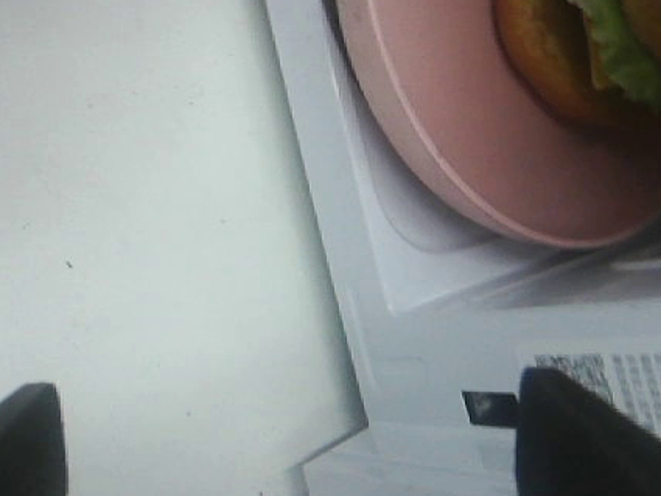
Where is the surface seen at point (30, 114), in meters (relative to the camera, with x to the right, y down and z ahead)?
(-0.097, -0.043, 0.248)

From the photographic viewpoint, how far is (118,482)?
0.841ft

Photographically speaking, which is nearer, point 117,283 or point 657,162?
point 117,283

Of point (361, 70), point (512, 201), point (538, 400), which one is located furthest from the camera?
point (512, 201)

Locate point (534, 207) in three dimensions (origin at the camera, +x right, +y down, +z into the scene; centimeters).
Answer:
(7.6, -1.5, 29.7)

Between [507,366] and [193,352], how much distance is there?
4.25 inches

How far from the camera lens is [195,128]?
285 millimetres

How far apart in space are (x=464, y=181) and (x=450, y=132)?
19 millimetres

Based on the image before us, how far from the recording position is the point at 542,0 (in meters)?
0.296

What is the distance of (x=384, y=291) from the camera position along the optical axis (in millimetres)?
275

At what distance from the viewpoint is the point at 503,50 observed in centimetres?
31.5

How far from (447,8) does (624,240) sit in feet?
0.380

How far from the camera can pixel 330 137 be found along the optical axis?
27.3 cm

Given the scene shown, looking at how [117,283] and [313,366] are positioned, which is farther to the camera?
[313,366]

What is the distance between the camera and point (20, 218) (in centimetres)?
24.3

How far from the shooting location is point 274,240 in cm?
30.1

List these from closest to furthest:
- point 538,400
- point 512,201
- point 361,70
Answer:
point 538,400, point 361,70, point 512,201

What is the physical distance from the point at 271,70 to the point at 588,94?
0.403 ft

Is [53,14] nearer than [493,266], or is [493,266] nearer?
[53,14]

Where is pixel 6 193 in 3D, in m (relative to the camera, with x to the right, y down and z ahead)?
(-0.102, -0.017, 0.241)

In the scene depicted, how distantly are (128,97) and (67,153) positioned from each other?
31 mm

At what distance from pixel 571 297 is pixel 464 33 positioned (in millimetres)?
115

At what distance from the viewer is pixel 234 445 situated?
0.284 m
